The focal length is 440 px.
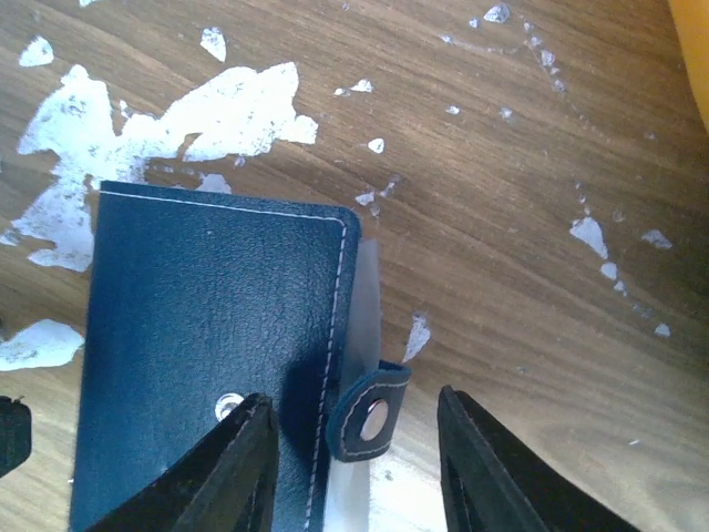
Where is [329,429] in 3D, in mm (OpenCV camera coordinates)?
(-5, 32, 86)

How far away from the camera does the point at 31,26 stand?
0.441 ft

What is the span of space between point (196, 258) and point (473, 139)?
0.08 m

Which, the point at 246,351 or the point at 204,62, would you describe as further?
the point at 204,62

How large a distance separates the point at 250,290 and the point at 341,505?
0.06 meters

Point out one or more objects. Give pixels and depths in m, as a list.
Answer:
- card holder (211, 354): 0.105 m

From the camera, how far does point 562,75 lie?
0.12m

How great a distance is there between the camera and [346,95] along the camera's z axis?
129mm

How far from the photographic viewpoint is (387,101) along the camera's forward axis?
0.421ft

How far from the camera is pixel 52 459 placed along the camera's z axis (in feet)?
0.46

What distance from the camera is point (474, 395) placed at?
13.0cm

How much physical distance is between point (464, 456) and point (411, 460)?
0.06 m

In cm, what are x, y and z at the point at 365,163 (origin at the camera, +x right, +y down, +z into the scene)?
(0.3, -3.1, 12.9)

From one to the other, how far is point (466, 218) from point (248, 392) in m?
0.08

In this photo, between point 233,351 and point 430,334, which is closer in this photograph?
point 233,351

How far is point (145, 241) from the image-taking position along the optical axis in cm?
11.0

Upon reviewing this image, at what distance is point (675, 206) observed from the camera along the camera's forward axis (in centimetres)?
12.4
